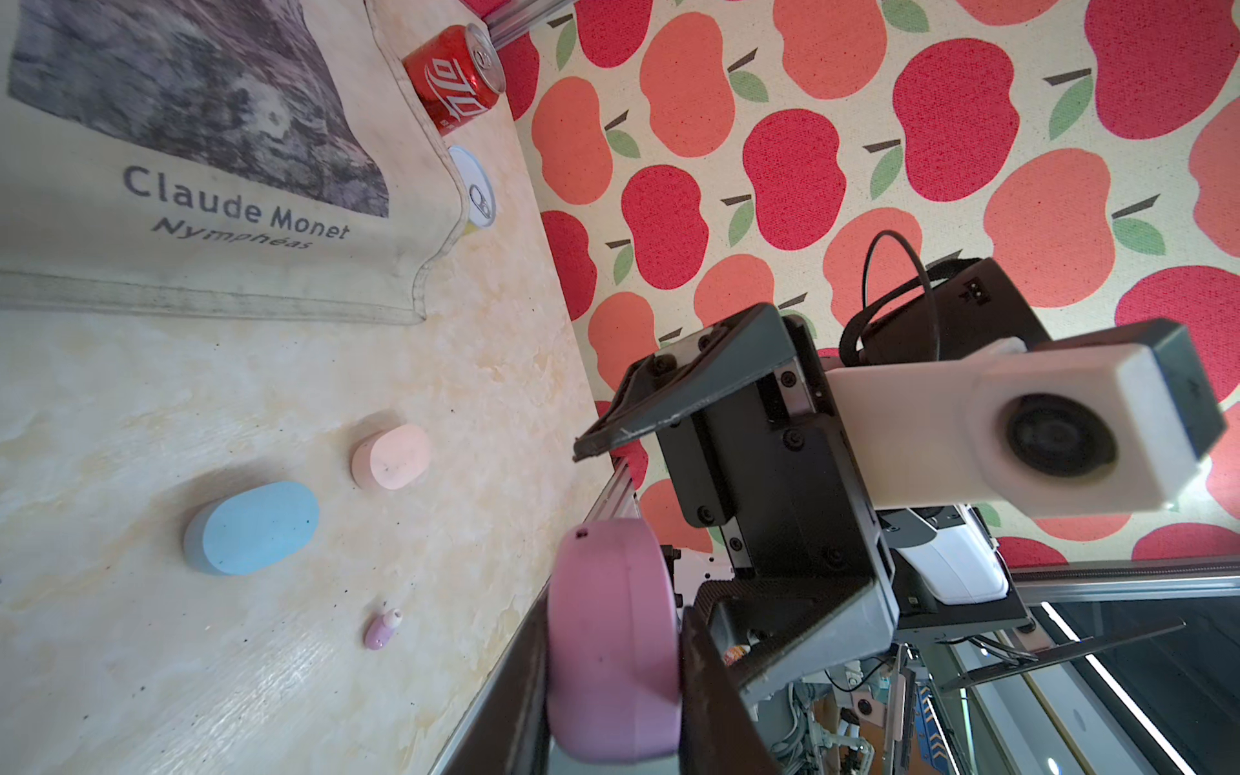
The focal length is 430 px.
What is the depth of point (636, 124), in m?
0.708
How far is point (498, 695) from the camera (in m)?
0.069
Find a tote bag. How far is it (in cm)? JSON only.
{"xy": [201, 281], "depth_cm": 24.6}
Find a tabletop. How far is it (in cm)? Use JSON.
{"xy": [135, 670], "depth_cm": 20.2}
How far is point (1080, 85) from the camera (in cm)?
54.0
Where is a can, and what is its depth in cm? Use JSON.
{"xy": [456, 73], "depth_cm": 38.2}
